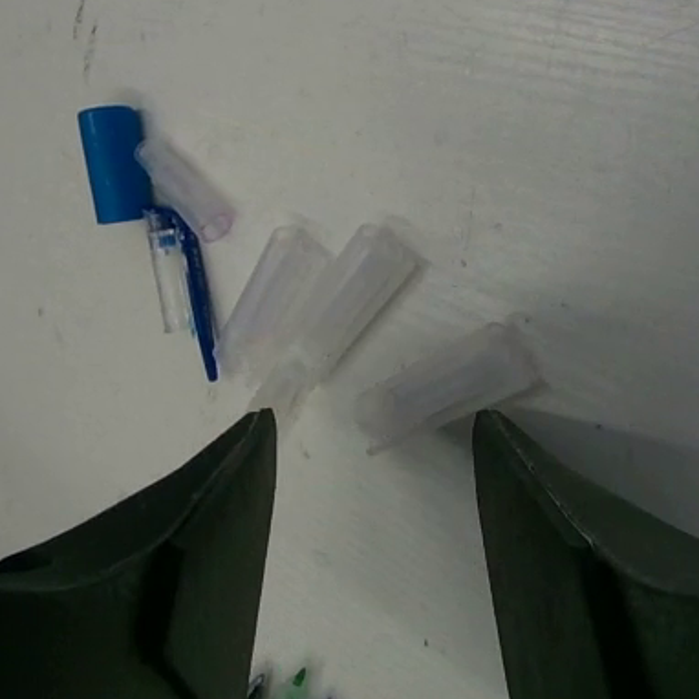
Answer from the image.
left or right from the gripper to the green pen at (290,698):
Left
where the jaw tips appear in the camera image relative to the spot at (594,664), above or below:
Above
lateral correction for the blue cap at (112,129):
7.0 cm left
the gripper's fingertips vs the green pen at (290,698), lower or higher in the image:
Higher
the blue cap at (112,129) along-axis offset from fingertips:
7.6 cm
